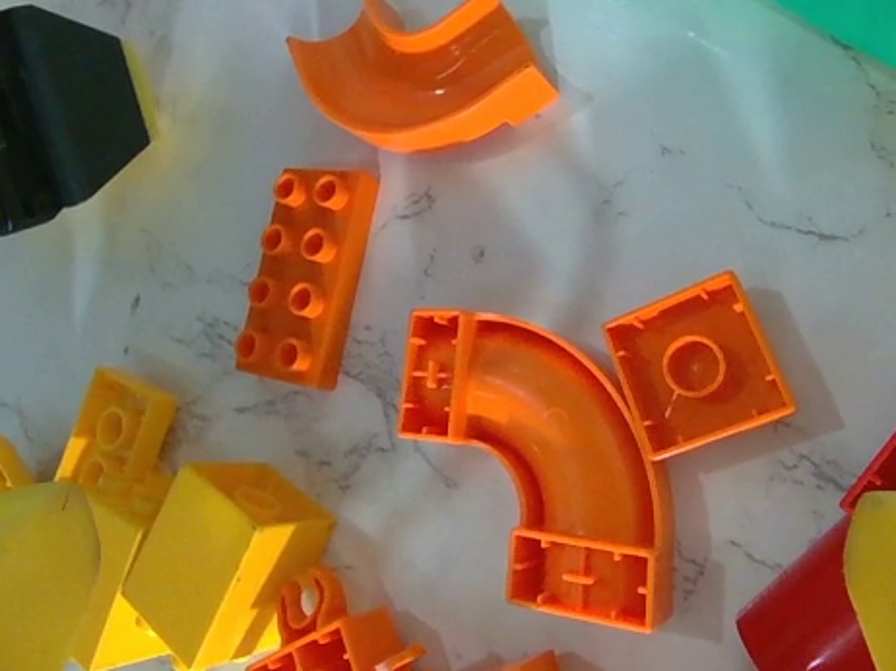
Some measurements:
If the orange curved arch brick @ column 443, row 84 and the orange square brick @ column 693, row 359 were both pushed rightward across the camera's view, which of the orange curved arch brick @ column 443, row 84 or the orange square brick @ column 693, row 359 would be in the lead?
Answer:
The orange square brick
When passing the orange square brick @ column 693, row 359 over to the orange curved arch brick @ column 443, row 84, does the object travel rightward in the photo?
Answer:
No
